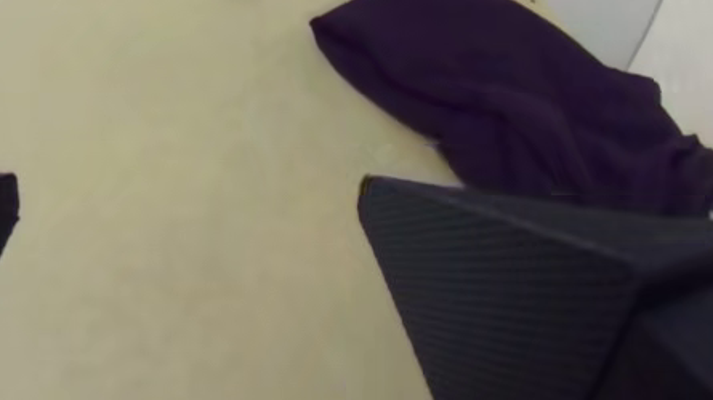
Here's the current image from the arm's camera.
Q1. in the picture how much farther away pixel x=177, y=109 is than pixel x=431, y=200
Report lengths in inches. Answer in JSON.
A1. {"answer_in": 9.6}

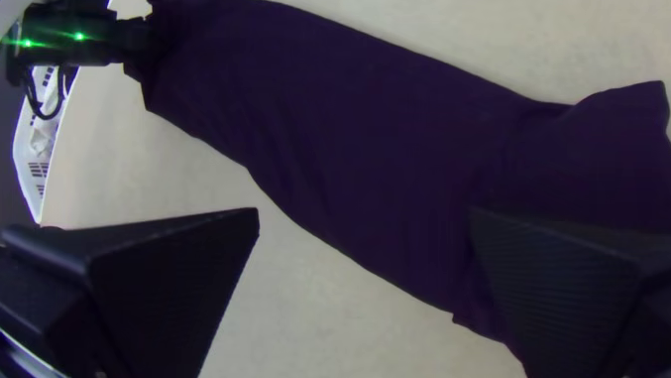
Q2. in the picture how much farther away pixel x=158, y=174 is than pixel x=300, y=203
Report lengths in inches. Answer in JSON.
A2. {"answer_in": 3.3}

